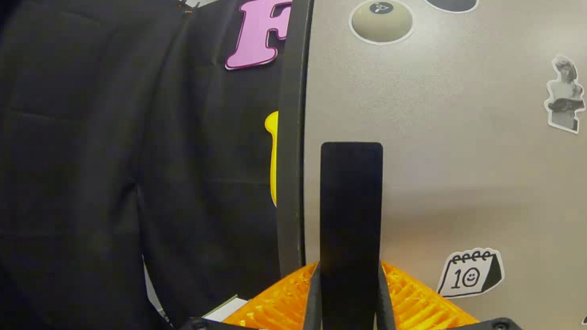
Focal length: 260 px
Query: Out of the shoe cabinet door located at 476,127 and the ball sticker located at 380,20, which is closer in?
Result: the shoe cabinet door
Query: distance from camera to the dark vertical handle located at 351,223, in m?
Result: 0.117 meters
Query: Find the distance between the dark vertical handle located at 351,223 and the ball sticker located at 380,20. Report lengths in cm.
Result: 14.4 centimeters
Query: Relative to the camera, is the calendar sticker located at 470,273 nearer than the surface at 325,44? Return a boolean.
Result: true
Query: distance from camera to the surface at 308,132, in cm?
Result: 15.3 centimeters
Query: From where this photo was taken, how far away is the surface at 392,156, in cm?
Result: 13.6 centimeters
